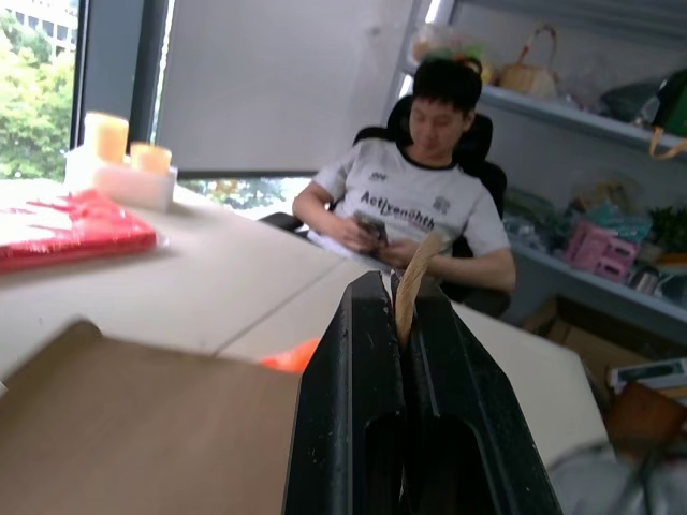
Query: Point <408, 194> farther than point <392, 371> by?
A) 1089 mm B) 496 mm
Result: A) 1089 mm
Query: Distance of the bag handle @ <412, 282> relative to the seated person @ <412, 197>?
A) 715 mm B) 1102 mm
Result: B) 1102 mm
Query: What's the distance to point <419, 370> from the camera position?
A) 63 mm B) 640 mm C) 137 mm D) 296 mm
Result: A) 63 mm
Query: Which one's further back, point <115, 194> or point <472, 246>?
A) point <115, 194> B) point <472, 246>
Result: B) point <472, 246>
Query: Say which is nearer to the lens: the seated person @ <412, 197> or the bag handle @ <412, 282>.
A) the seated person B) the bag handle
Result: B) the bag handle
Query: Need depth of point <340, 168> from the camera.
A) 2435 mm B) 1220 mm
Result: B) 1220 mm
